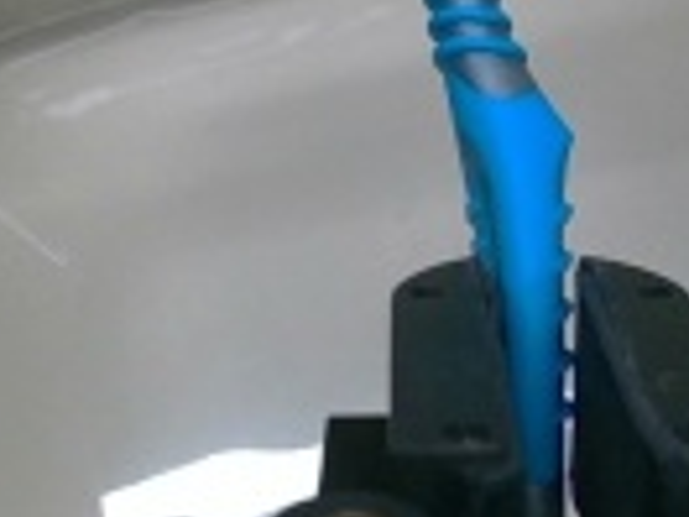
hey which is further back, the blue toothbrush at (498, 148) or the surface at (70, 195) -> The surface at (70, 195).
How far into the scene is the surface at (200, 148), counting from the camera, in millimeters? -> 205 millimeters.
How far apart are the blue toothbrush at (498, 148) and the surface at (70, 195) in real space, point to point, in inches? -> 5 inches.
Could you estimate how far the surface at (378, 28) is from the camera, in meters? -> 0.21 meters.
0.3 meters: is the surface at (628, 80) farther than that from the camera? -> No.
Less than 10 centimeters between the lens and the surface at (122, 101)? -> No.
